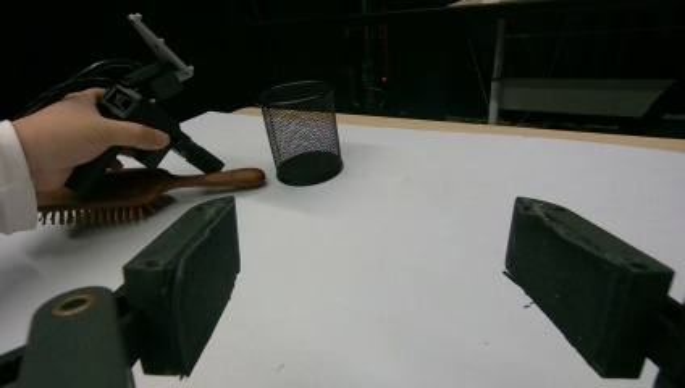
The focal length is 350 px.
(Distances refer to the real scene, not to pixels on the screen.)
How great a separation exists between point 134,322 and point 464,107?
7.019ft

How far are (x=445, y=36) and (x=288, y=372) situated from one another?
6.482ft

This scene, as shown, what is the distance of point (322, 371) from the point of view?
0.667ft

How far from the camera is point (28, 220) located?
29.7cm

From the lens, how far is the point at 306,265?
0.928ft

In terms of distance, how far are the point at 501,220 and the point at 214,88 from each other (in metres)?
1.505

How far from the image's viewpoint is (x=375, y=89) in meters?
2.033

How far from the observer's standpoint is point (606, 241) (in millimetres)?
69

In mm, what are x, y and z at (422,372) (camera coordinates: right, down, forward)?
(45, 100, 195)

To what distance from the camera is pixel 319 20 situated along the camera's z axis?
4.111ft

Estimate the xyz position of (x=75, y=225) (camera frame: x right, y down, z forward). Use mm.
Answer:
(-294, 36, 385)

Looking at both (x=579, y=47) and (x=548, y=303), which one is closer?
(x=548, y=303)

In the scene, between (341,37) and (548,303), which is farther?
(341,37)

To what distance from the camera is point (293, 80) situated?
1685 millimetres

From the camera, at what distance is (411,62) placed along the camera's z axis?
197.0cm

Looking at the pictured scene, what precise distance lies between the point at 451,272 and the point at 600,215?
0.144 m

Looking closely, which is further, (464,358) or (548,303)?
(464,358)
